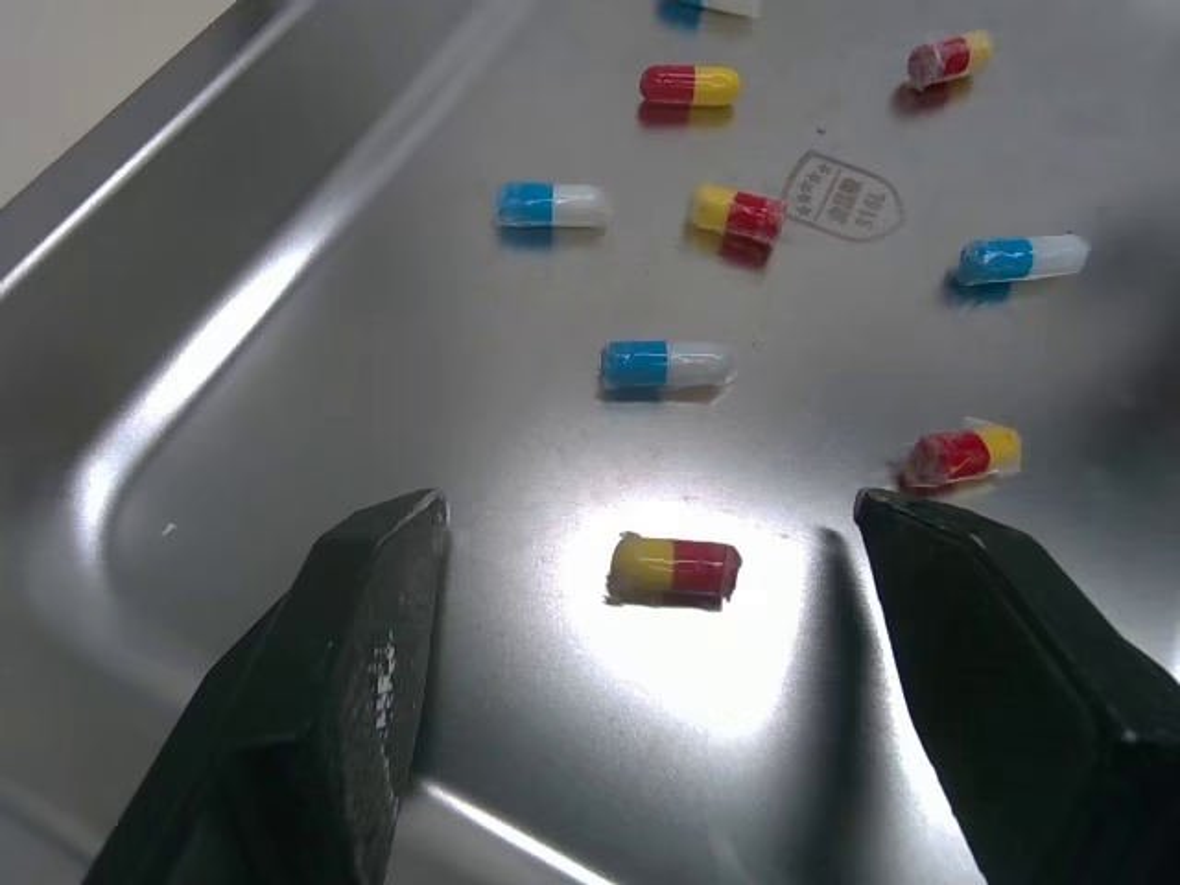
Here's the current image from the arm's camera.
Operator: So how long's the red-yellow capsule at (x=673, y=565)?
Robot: About 2 cm.
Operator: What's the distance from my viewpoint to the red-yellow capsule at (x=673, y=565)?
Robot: About 10 cm.
